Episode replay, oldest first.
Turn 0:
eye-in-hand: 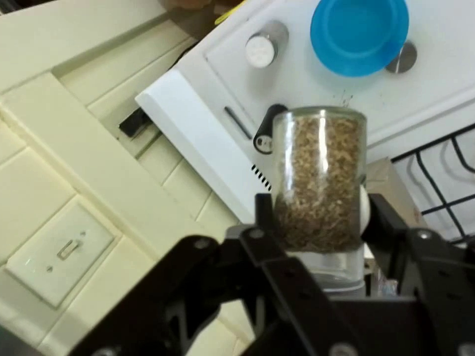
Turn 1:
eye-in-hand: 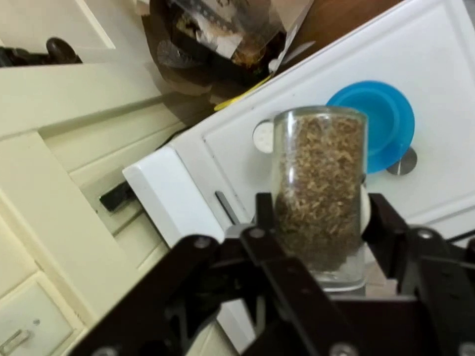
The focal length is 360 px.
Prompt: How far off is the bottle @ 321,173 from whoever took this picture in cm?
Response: 15.3

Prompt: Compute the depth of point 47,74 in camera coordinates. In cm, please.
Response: 54.6

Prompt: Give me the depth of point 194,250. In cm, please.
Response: 11.4

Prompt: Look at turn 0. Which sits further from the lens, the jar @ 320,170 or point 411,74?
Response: point 411,74

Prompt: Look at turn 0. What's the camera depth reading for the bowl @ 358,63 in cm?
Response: 49.8

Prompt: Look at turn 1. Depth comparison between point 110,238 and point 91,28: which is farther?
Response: point 91,28

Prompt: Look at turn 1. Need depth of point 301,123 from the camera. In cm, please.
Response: 15.7

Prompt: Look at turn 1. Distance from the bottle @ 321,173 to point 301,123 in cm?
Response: 2.3

